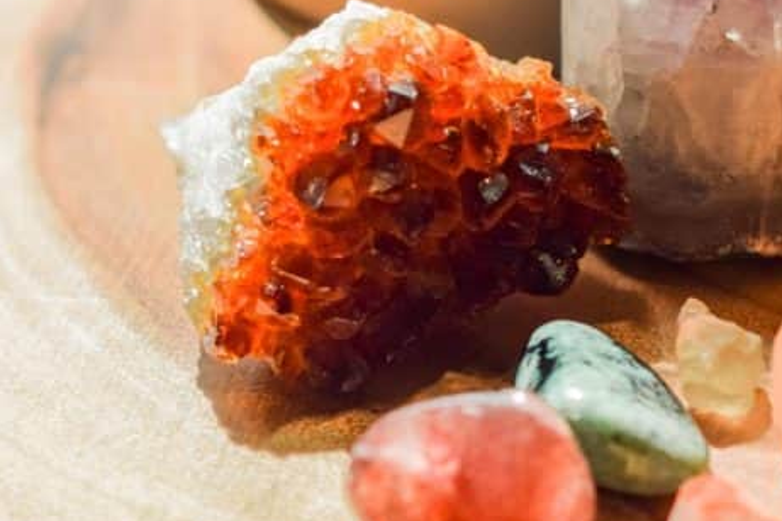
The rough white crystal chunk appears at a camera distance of 32 centimetres.
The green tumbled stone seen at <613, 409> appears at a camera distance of 30 centimetres.
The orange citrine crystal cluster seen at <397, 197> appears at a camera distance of 31 centimetres.
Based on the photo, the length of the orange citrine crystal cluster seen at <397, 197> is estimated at 4 centimetres.
